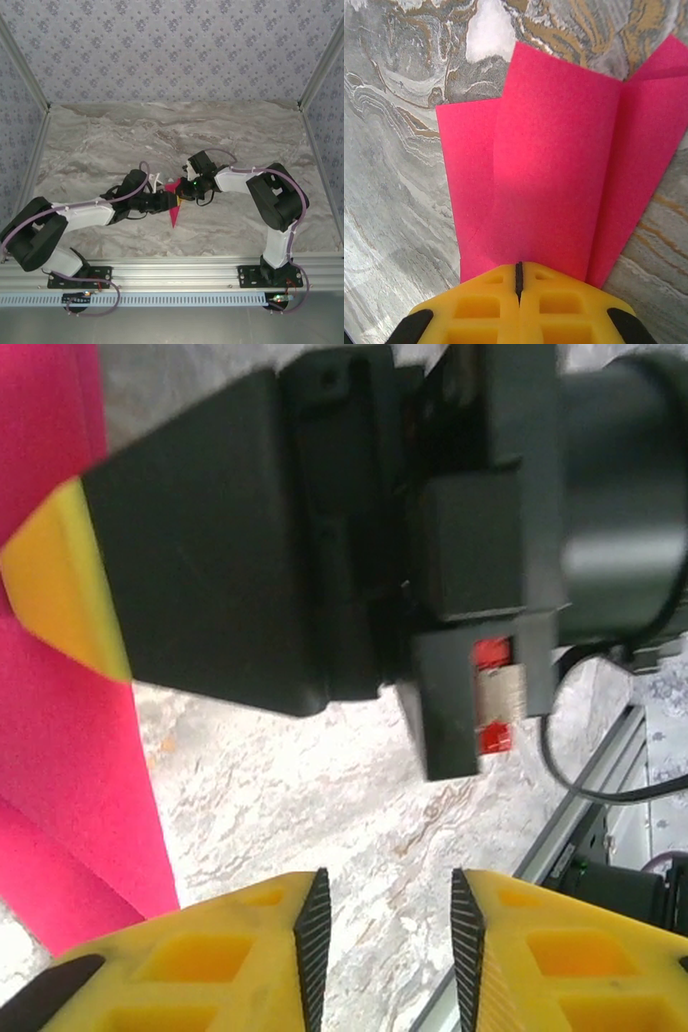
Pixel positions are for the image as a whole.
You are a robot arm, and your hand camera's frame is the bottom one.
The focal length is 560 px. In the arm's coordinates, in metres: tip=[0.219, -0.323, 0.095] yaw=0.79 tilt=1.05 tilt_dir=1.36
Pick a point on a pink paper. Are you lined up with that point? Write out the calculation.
Pink paper: pixel (34, 717)
Where the gripper would land if it went straight down: (119, 836)
Error right in the picture ≈ -0.022 m
Error up in the picture ≈ 0.031 m
Picture right, in the arm's axes = (cos(yaw), sin(yaw)) = (cos(0.79), sin(0.79)) = (0.704, 0.710)
Picture up, in the arm's axes = (-sin(yaw), cos(yaw)) = (-0.710, 0.704)
Move = error right · picture right + error up · picture up = -0.022 · (0.704, 0.710) + 0.031 · (-0.710, 0.704) = (-0.037, 0.006) m
New position = tip + move = (0.219, -0.323) + (-0.037, 0.006) = (0.182, -0.317) m
Distance to move = √((-0.037)² + 0.006²) = 0.037 m
Lined up (within 0.02 m)? 0.037 ≥ 0.02, so no
